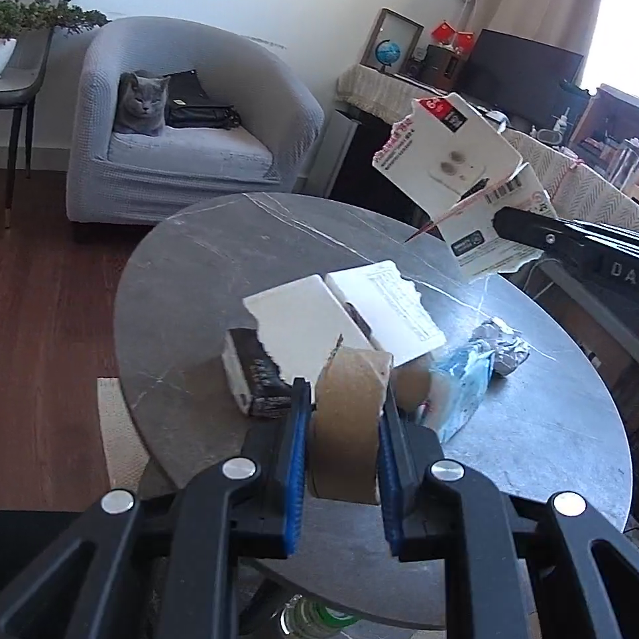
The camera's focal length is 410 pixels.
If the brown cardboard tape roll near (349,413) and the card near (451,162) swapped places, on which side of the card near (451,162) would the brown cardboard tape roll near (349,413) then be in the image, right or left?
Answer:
right
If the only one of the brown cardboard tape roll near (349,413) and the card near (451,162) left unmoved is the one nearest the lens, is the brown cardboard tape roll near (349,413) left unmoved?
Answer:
yes
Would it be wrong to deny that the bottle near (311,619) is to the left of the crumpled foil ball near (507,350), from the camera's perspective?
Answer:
yes
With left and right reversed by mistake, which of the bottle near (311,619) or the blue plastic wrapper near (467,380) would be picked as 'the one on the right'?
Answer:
the bottle
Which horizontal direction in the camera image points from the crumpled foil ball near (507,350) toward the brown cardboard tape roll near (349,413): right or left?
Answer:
left
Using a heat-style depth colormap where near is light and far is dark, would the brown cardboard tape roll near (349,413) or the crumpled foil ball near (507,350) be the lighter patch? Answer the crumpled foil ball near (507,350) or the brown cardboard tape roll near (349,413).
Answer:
the brown cardboard tape roll
